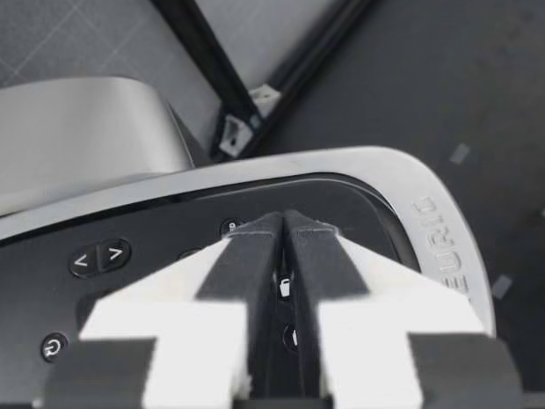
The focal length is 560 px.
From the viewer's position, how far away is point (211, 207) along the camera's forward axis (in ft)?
0.626

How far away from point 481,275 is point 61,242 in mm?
141

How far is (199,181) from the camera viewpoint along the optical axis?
0.197 metres

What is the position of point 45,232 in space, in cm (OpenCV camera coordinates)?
(-8.0, 1.0, 19.9)

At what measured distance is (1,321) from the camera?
19.0 centimetres

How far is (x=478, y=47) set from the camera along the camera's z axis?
0.491m

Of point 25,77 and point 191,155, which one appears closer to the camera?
point 191,155

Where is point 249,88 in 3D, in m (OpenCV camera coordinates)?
(-0.020, -0.102, 0.491)

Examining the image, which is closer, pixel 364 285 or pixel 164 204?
pixel 364 285

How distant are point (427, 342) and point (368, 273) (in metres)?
0.021

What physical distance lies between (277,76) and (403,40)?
12.1 centimetres

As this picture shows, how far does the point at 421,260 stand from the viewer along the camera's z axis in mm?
183

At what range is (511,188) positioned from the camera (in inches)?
17.94

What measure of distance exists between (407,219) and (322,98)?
0.349 metres

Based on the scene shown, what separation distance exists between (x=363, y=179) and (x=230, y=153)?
1.036ft

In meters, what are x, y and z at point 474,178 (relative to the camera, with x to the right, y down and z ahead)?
(0.168, -0.021, 0.464)

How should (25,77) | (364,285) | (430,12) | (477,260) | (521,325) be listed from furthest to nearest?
(430,12) > (521,325) > (25,77) > (477,260) > (364,285)

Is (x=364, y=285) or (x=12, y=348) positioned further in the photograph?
(x=12, y=348)

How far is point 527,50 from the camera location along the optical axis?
0.480 meters

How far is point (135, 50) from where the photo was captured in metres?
0.364

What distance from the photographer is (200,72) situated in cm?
41.9

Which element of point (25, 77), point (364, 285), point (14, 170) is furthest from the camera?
point (25, 77)

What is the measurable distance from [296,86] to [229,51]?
9.7 centimetres
